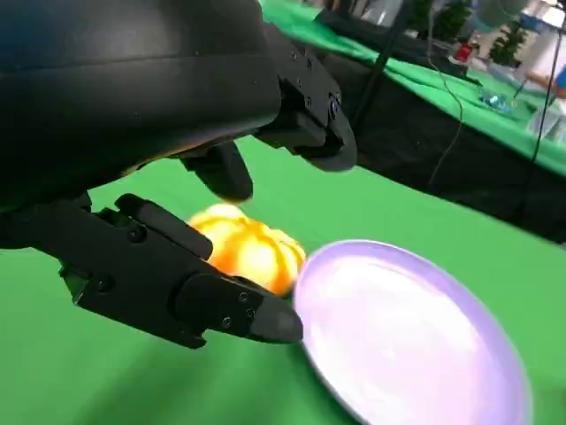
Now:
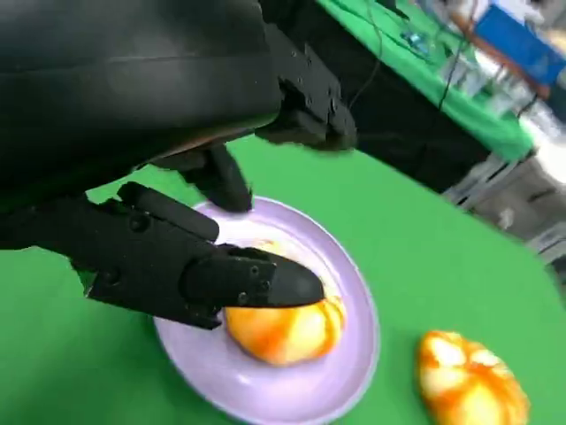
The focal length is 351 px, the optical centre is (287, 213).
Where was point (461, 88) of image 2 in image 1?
[554, 137]
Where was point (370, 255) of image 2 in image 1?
[492, 300]
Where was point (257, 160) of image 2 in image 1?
[364, 215]
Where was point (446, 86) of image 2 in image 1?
[537, 138]
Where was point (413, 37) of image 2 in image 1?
[492, 99]
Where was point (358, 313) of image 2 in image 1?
[495, 355]
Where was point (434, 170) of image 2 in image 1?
[539, 225]
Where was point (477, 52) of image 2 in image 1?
[562, 104]
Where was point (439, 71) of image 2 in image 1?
[527, 125]
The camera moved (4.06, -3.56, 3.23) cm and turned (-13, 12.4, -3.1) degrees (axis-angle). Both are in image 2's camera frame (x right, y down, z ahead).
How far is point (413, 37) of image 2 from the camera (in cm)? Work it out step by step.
In image 1: (492, 99)
Lens distortion: small
Without the rotation = (492, 99) rotated by (13, -12.4, 3.1) degrees = (422, 29)
Shift in x = 422 - 413 = 9 px, too small to triangulate
Depth by eye ≈ 92.3 cm
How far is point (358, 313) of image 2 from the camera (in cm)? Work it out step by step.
In image 1: (495, 355)
Lens distortion: small
Without the rotation = (495, 355) rotated by (13, -12.4, 3.1) degrees = (389, 268)
Shift in y = 268 - 313 = -45 px
Pixels from centre = 268 - 213 = 55 px
Depth = (focal length · move down - pixels from centre · move ahead) / shift = (351 · (-3.56) - 55 · 3.23) / (-45) = (-1249.56 - 177.65) / (-45) = -1427.21 / (-45) = 31.7 cm
